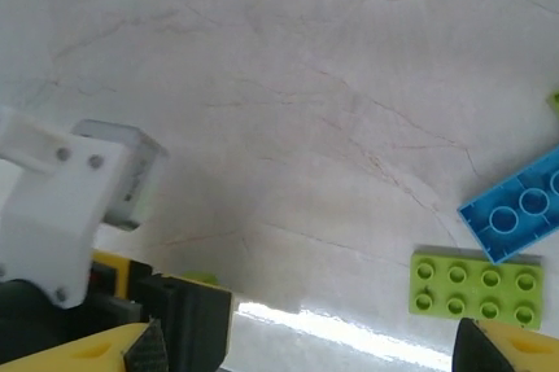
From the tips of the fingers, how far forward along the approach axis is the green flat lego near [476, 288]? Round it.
0.13 metres in the pointing direction.
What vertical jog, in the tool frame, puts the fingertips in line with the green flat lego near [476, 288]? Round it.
Move the gripper 0.10 metres down.
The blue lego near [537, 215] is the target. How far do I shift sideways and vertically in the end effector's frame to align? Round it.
Go 0.11 metres right and 0.06 metres down.
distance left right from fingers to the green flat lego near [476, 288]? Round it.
Should be 0.09 metres right.
